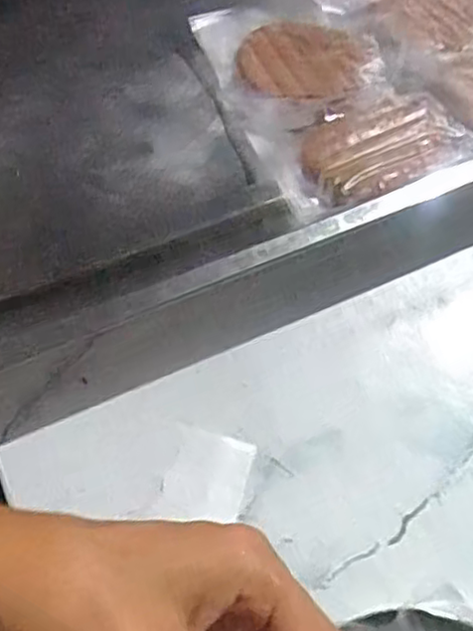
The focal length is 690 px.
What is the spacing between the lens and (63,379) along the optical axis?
13.53 inches

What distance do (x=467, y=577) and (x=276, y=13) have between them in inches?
13.09

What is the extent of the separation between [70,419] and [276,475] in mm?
102

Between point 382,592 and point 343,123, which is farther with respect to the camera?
point 343,123

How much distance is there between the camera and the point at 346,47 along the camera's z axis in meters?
0.414

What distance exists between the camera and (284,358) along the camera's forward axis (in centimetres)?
34.6

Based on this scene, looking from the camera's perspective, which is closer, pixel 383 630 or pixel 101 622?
pixel 101 622

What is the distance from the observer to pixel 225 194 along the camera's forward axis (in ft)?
1.275

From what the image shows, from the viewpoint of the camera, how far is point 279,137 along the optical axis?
0.399 m

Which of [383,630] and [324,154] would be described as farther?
[324,154]

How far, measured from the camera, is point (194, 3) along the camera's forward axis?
47.0 centimetres

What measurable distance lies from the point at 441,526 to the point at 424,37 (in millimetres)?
283

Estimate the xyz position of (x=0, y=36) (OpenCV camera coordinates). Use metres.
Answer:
(-0.163, -0.193, 0.461)

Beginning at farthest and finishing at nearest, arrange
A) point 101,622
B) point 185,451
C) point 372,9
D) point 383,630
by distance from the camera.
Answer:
point 372,9, point 185,451, point 383,630, point 101,622

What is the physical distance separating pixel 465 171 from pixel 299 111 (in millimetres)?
105

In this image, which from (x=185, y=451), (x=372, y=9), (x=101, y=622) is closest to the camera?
(x=101, y=622)

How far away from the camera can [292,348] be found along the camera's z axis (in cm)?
34.7

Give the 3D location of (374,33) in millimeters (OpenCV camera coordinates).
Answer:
(85, -173, 416)

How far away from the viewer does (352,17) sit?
0.419 metres

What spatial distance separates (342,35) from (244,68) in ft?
0.207

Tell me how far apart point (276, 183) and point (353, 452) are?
6.13 inches

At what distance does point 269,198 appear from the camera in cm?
38.9

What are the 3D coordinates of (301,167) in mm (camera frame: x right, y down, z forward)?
(37, -85, 391)
